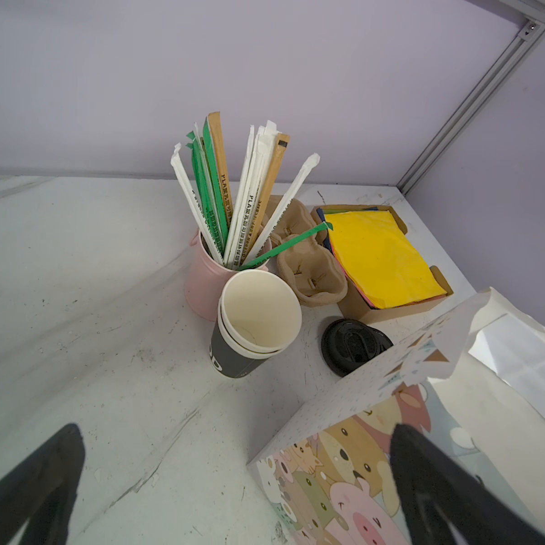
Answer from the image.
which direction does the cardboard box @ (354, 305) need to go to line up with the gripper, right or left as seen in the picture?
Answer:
Left.
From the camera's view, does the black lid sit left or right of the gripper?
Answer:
Right.
